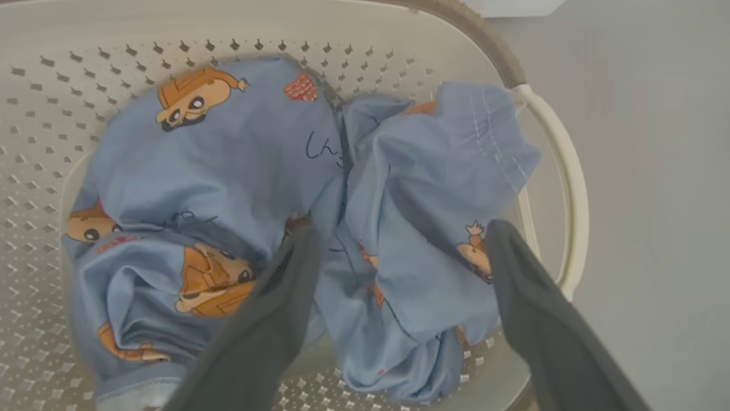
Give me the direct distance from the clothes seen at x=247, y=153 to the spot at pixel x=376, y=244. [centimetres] 10.0
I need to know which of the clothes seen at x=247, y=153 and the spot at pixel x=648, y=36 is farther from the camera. spot at pixel x=648, y=36
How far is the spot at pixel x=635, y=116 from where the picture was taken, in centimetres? 37.4
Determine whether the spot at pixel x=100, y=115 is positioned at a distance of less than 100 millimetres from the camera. no
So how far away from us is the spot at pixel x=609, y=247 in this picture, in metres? 0.359
